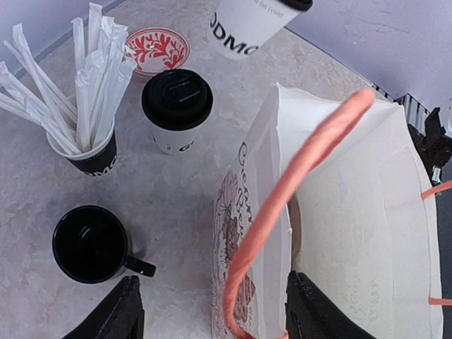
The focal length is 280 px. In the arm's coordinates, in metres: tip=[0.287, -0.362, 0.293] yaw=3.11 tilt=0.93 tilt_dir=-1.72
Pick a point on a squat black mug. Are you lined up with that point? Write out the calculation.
Squat black mug: at (90, 244)
Going straight down, the gripper lands at: (181, 283)
Gap right in the image ≈ -0.126 m
Gap up in the image ≈ 0.046 m
Image right, in the arm's axes = (cos(yaw), sin(yaw)) = (cos(3.11), sin(3.11)) = (-1.000, 0.032)
Image up, in the arm's axes = (-sin(yaw), cos(yaw)) = (-0.032, -1.000)
Move = gap right × image right + gap up × image up = -0.126 × (-1.000, 0.032) + 0.046 × (-0.032, -1.000) = (0.125, -0.050) m
Target = tip + move = (0.287, -0.362) + (0.125, -0.050) = (0.412, -0.412) m
Distance to move = √(0.125² + (-0.050)²) = 0.135 m
Lined up (within 0.02 m)? 0.135 ≥ 0.02, so no
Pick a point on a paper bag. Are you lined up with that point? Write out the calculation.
Paper bag: at (369, 250)
Going straight down, the gripper lands at: (181, 283)
Gap right in the image ≈ 0.150 m
Gap up in the image ≈ 0.015 m
Image right, in the arm's axes = (cos(yaw), sin(yaw)) = (cos(3.11), sin(3.11)) = (-1.000, 0.032)
Image up, in the arm's axes = (-sin(yaw), cos(yaw)) = (-0.032, -1.000)
Move = gap right × image right + gap up × image up = 0.150 × (-1.000, 0.032) + 0.015 × (-0.032, -1.000) = (-0.150, -0.010) m
Target = tip + move = (0.287, -0.362) + (-0.150, -0.010) = (0.137, -0.372) m
Distance to move = √((-0.150)² + (-0.010)²) = 0.150 m
Lined up (within 0.02 m)? 0.150 ≥ 0.02, so no
